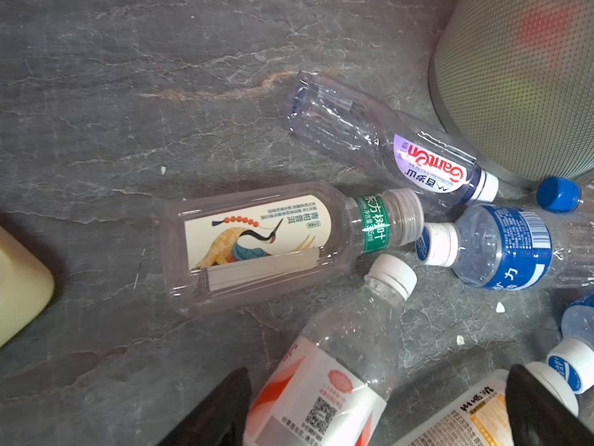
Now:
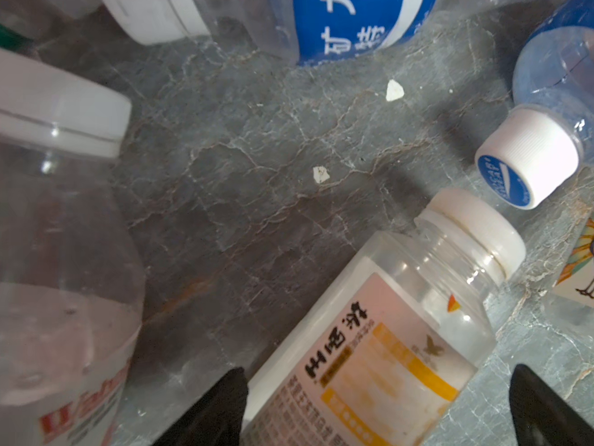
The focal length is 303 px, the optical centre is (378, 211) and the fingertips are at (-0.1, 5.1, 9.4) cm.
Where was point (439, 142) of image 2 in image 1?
[521, 342]
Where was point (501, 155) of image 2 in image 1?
[565, 357]
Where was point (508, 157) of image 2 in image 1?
[569, 359]
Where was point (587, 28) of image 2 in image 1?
out of view
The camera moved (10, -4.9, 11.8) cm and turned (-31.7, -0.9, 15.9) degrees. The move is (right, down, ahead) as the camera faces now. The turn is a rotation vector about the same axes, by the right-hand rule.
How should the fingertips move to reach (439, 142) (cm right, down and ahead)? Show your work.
Same point in image 1: (521, 342)
Lens distortion: small
Corrected for the turn = (521, 342) rotated by (31.7, 0.9, -15.9) degrees = (527, 126)
Shift in x = 527 - 439 = 88 px
Pixels from centre = 527 - 378 = 149 px
Depth = (focal length · move right - pixels from centre · move ahead) / shift = (303 · 10 - 149 · 11.8) / 88 = (3030 - 1758.2) / 88 = 1271.8 / 88 = 14.5 cm
Right of the camera ≈ 2.9 cm
Down from the camera ≈ -3.1 cm
From the fingertips = (right, down, depth) - fingertips = (2.9, -3.1, 14.5) - (-0.1, 5.1, 9.4) = (3.0, -8.2, 5.1) cm
If I closed now, would that point be between the fingertips? no
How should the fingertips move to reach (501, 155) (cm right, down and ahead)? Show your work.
Same point in image 1: (565, 357)
Lens distortion: small
Corrected for the turn = (565, 357) rotated by (31.7, 0.9, -15.9) degrees = (570, 128)
Shift in x = 570 - 501 = 69 px
Pixels from centre = 570 - 378 = 192 px
Depth = (focal length · move right - pixels from centre · move ahead) / shift = (303 · 10 - 192 · 11.8) / 69 = (3030 - 2265.6) / 69 = 764.4 / 69 = 11.1 cm
Right of the camera = (x - centre x) · depth / focal length = (501 - 378) · 11.1 / 303 = 4.5 cm
Down from the camera = (y - centre y) · depth / focal length = (155 - 211) · 11.1 / 303 = -2.1 cm
From the fingertips = (right, down, depth) - fingertips = (4.5, -2.1, 11.1) - (-0.1, 5.1, 9.4) = (4.6, -7.2, 1.7) cm
If I closed now, would that point be between the fingertips? no
